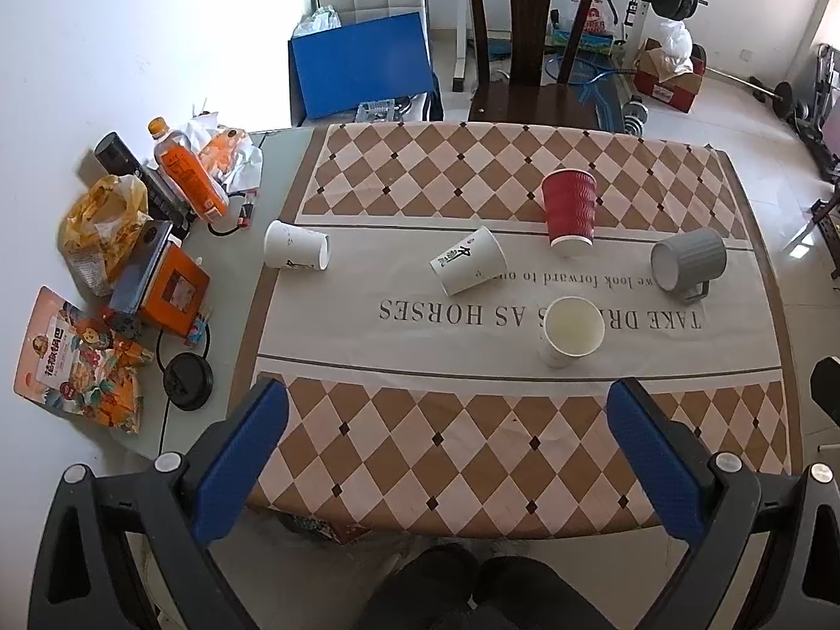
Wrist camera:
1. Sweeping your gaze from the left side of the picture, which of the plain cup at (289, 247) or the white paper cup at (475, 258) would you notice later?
the white paper cup
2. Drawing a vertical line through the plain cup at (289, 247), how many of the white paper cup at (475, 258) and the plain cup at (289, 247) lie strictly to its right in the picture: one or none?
one
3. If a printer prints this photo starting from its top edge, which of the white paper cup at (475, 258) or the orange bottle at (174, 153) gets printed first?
the orange bottle
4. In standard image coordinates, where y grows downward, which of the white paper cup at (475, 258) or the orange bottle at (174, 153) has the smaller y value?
the orange bottle
